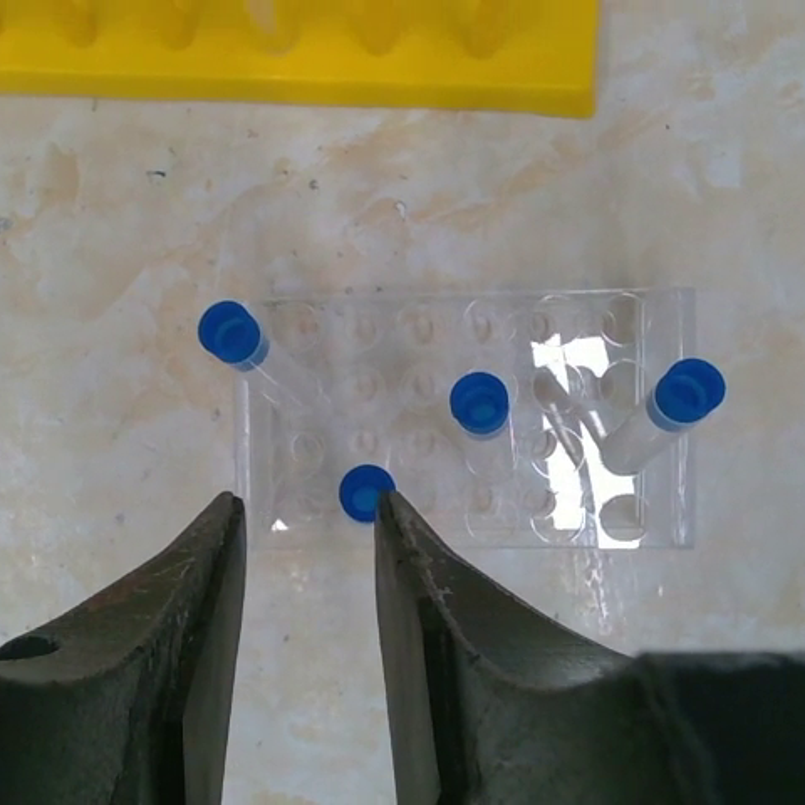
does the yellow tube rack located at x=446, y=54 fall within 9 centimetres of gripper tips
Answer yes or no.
No
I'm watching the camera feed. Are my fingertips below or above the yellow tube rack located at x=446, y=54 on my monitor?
Below
